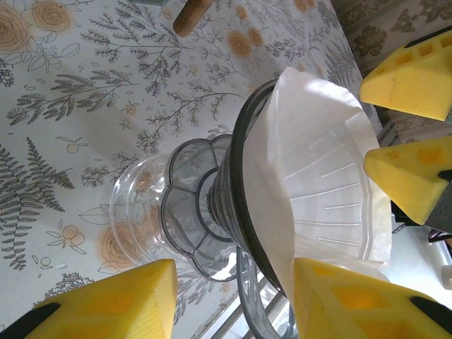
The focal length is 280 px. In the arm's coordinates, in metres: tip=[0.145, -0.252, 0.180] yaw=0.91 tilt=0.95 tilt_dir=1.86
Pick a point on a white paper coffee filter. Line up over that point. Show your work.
White paper coffee filter: pixel (316, 207)
Going straight down, the gripper lands at: (102, 258)
Error right in the image: about 0.082 m
Error up in the image: about 0.030 m
Image right, in the arm's axes = (cos(yaw), sin(yaw)) = (cos(0.91), sin(0.91)) = (0.614, 0.790)
Image up, in the arm's axes = (-sin(yaw), cos(yaw)) = (-0.790, 0.614)
Move = error right * image right + error up * image up = 0.082 * (0.614, 0.790) + 0.030 * (-0.790, 0.614) = (0.027, 0.083) m
New position = tip + move = (0.145, -0.252) + (0.027, 0.083) = (0.172, -0.169) m
Length of the move = sqrt(0.027^2 + 0.083^2) = 0.087 m
Lined up to begin with (within 0.02 m)? 0.087 >= 0.02, so no
